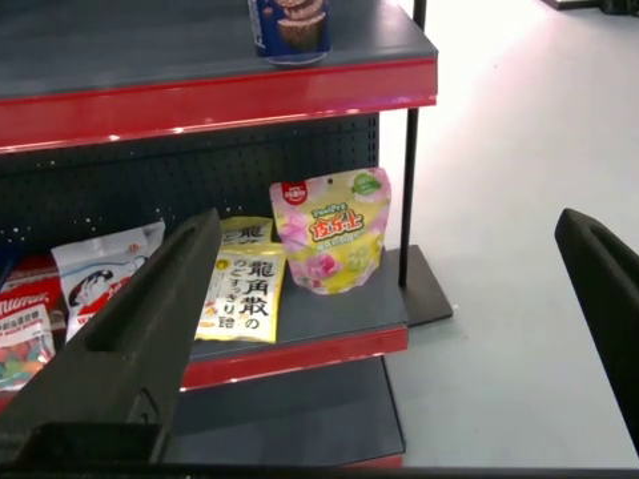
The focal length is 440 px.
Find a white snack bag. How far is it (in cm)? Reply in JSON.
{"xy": [97, 261], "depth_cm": 71.8}
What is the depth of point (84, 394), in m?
0.072
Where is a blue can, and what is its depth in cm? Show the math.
Pixel: (284, 24)
Opposite edges: (254, 32), (329, 32)
Span in the image = 329 - 254 = 75 px
Real span ≈ 6.0 cm
Distance from the camera = focal length · real span / span in the image = 440 · 6.0 / 75 = 35.2 cm
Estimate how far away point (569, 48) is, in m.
2.553
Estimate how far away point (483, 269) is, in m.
1.459
